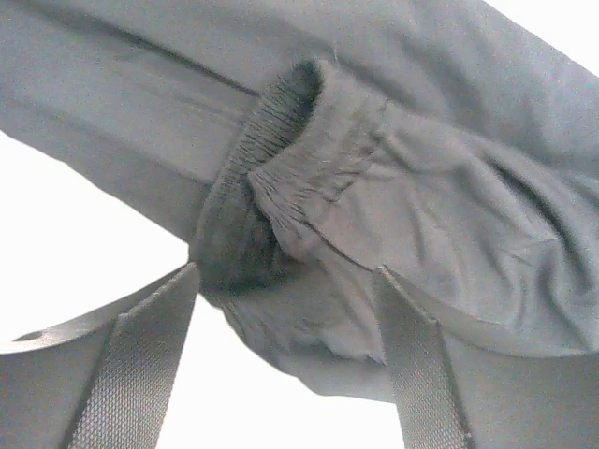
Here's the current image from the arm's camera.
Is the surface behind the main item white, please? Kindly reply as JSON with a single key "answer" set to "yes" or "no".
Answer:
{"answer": "yes"}
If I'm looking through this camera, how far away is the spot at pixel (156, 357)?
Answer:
109mm
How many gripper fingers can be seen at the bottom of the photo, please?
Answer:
Two gripper fingers
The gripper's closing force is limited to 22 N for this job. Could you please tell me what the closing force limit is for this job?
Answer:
22 N
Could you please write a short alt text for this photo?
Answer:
A crumpled dark grey garment with a gathered band lies on a bright white surface, seen between two gripper fingers.
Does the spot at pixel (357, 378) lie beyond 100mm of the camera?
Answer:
Yes
